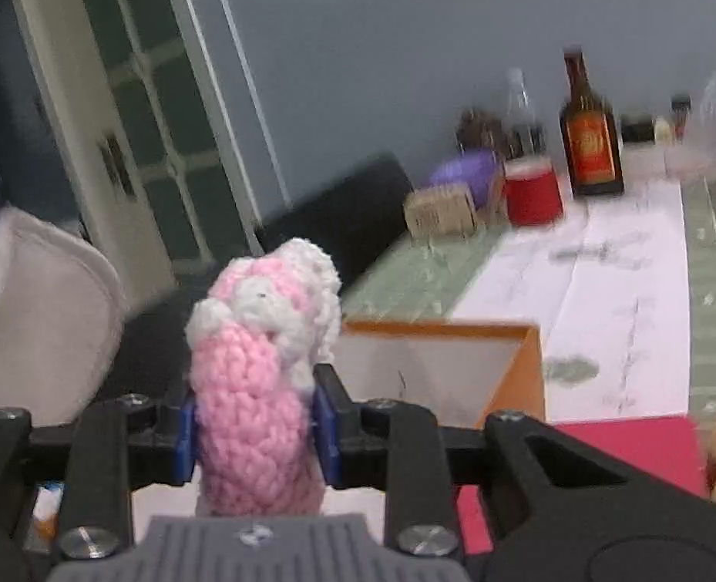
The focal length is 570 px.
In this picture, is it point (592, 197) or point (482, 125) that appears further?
point (482, 125)

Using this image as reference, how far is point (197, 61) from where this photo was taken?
136.8cm

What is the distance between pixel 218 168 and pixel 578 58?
1142mm

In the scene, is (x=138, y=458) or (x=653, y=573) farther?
(x=138, y=458)

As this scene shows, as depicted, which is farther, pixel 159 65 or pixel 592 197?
pixel 159 65

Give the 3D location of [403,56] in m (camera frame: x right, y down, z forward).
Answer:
(0.107, -0.488, 1.149)

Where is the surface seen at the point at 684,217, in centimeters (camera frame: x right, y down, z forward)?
(49.2, -9.5, 76.1)

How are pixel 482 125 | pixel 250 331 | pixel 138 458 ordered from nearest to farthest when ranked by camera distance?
1. pixel 138 458
2. pixel 250 331
3. pixel 482 125

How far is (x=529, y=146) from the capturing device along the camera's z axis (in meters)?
1.071

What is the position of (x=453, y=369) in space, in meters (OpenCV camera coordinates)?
(0.078, 0.064, 0.461)

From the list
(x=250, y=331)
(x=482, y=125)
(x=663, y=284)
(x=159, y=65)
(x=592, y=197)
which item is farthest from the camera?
(x=159, y=65)

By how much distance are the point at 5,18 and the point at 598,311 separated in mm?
2112

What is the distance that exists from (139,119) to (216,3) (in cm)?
63.0

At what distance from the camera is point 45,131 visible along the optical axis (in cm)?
179.7

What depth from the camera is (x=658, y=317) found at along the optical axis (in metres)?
0.562

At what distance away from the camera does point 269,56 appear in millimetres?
1295

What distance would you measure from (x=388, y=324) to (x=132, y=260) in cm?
174.4

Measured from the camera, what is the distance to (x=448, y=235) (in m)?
0.962

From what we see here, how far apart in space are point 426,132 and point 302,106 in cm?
31.7

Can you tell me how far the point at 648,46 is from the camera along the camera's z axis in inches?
36.07

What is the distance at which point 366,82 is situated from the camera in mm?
1216

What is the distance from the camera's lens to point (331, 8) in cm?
116.4

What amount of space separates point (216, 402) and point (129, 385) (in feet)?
1.762
